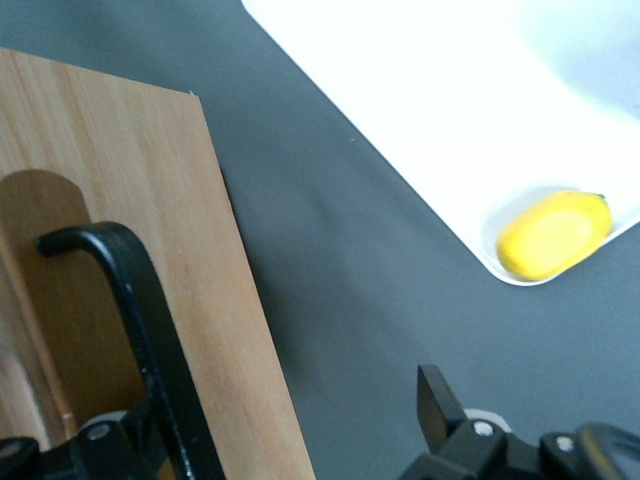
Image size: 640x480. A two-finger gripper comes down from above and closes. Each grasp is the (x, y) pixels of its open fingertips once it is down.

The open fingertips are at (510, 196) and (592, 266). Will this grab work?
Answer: Yes

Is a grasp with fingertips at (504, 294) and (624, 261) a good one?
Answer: No

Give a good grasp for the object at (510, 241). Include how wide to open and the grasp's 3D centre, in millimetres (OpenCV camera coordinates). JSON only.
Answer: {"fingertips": [[521, 194], [576, 269]], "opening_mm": 74, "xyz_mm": [180, -7, 308]}

